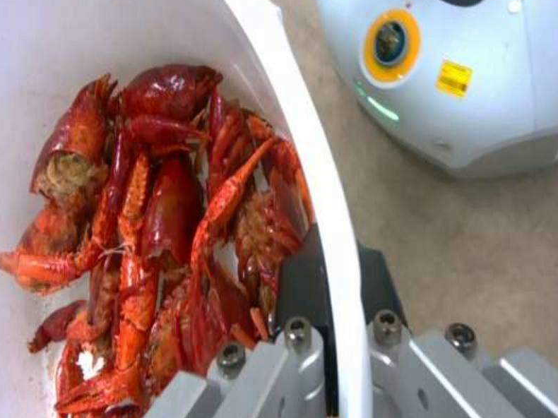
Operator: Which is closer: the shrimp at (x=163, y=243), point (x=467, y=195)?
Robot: The shrimp at (x=163, y=243).
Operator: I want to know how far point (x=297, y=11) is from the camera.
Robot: 85.7cm.
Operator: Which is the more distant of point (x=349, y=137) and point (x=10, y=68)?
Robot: Point (x=349, y=137).
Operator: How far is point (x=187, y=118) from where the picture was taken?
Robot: 16.7cm.
